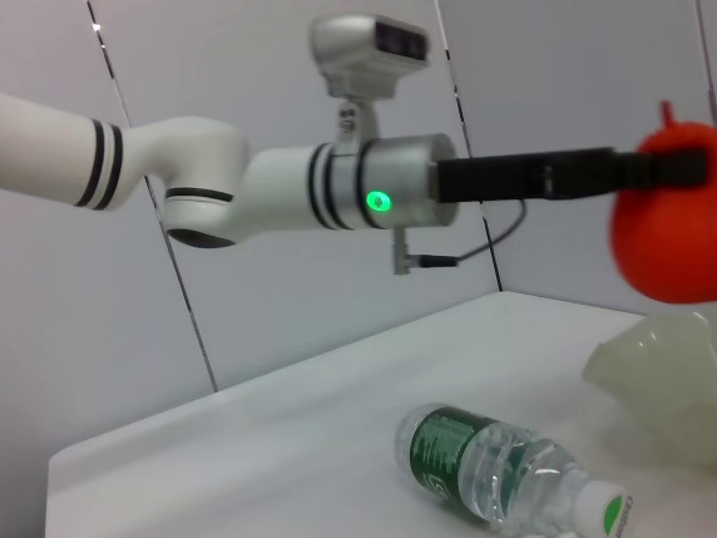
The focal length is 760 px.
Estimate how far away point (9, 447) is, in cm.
84.7
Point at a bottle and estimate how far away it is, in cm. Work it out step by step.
Pixel: (509, 475)
Opposite edges: (491, 525), (537, 434)
Apparent size = sqrt((537 - 491)^2 + (525 - 434)^2) = 102 px
Actual size ≈ 6.0 cm
Depth = focal length * actual size / apparent size = 760 * 6.0 / 102 = 44.7 cm
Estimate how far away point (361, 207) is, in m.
0.469
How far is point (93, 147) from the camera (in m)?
0.513
